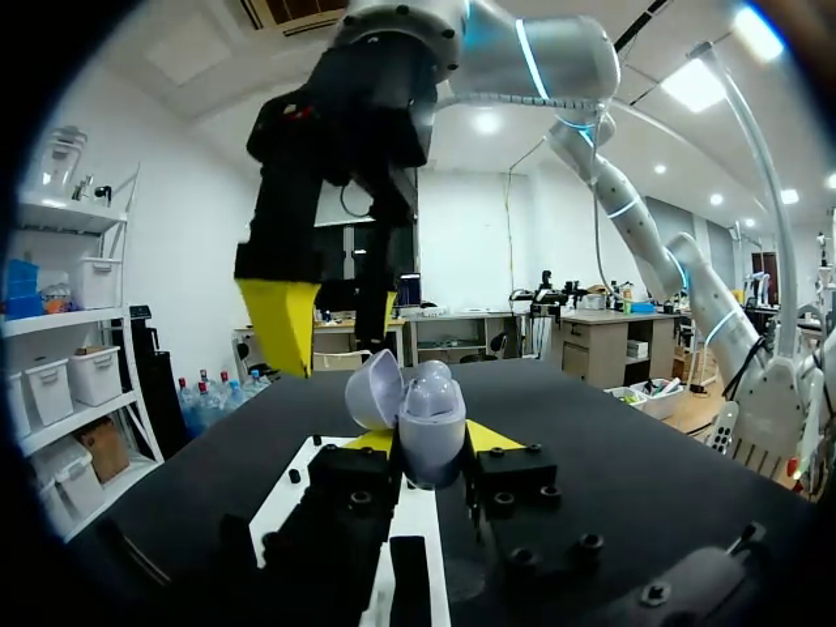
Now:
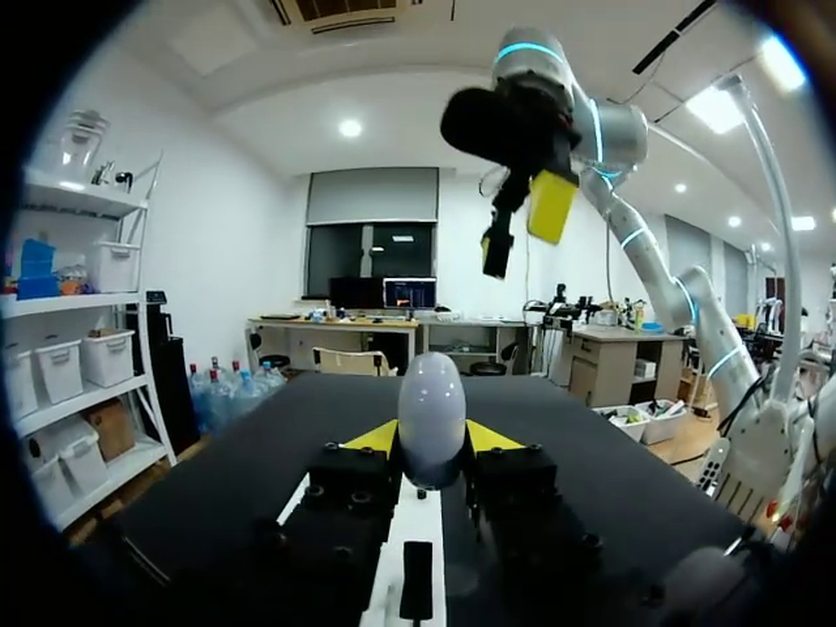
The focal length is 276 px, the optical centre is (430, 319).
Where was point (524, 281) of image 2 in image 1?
[509, 270]
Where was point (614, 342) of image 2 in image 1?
[604, 325]
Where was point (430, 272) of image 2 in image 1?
[413, 269]
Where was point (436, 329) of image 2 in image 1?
[424, 326]
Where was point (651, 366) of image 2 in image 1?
[643, 346]
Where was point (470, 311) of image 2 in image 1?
[456, 305]
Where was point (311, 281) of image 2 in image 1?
hidden
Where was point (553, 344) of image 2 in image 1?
[542, 331]
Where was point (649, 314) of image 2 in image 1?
[638, 293]
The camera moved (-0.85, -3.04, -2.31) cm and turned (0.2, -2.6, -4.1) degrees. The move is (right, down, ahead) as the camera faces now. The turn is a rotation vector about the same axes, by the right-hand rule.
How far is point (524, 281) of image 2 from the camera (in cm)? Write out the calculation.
In image 1: (509, 270)
Lens distortion: small
With the camera's turn undone = (509, 270) rotated by (-0.2, 2.6, 4.1) degrees = (526, 277)
Parallax in y = 277 - 281 = -4 px, too small to triangulate
Depth ≈ 290.6 cm
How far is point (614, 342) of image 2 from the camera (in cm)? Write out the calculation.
In image 1: (604, 325)
Lens distortion: too large to triangulate
Depth ≈ 153.7 cm
